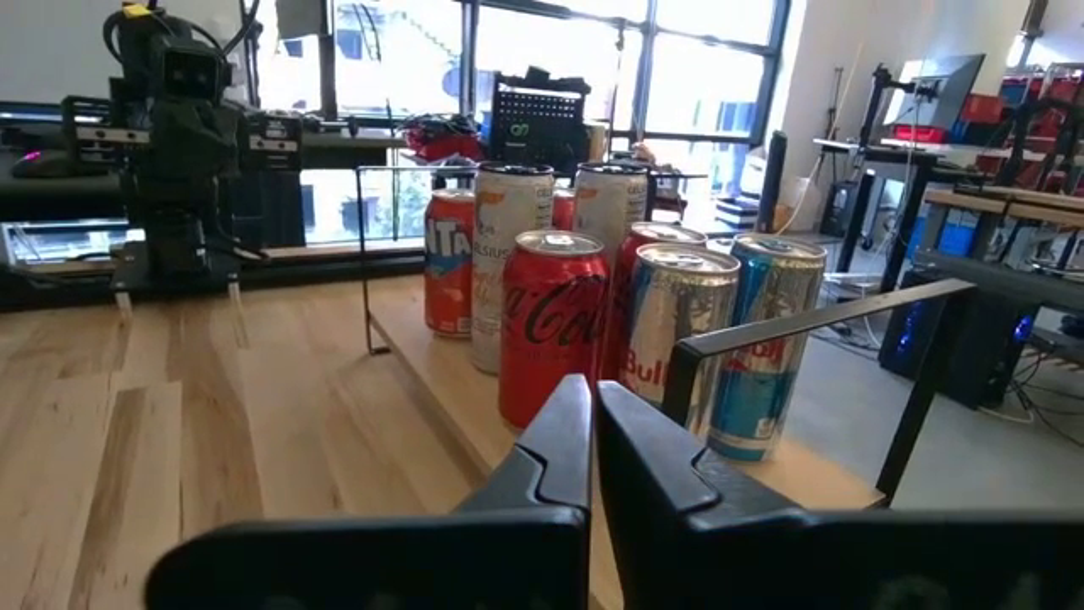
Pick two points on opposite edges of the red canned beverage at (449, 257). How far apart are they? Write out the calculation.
Actual size ≈ 12.1 cm
Opposite edges: (449, 190), (449, 334)
Size in pixels = 334 − 190 = 144 px
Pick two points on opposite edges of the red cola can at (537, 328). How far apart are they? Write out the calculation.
Actual size ≈ 6.0 cm
Opposite edges: (503, 327), (601, 332)
Size in pixels = √((601 − 503)² + (332 − 327)²) = 98 px
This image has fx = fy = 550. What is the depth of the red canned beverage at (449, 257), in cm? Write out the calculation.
Depth = focal length × actual size ÷ size in pixels = 550 × 12.1 ÷ 144 = 46.2 cm
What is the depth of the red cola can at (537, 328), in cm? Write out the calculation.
Depth = focal length × actual size ÷ size in pixels = 550 × 6.0 ÷ 98 = 33.7 cm
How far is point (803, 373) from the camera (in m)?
2.571
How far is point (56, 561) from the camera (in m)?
0.290
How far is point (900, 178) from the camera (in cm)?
309.1
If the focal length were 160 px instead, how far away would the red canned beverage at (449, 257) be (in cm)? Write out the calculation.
Depth = focal length × actual size ÷ size in pixels = 160 × 12.1 ÷ 144 = 13.4 cm
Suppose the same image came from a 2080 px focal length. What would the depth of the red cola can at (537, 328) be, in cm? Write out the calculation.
Depth = focal length × actual size ÷ size in pixels = 2080 × 6.0 ÷ 98 = 127.3 cm
